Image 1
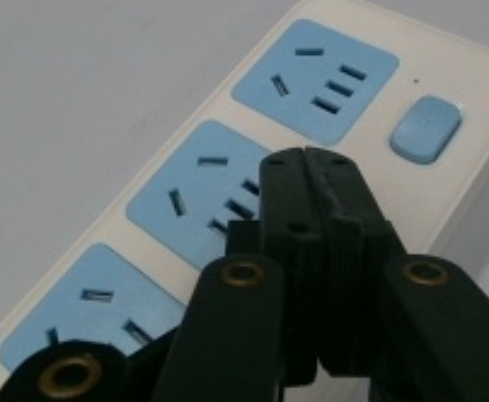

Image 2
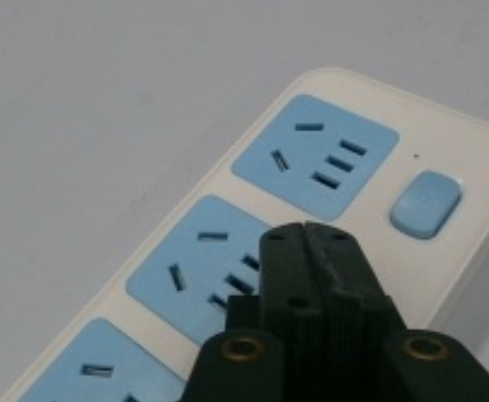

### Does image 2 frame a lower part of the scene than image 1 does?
no

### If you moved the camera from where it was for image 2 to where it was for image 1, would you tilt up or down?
down

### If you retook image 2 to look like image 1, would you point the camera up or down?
down

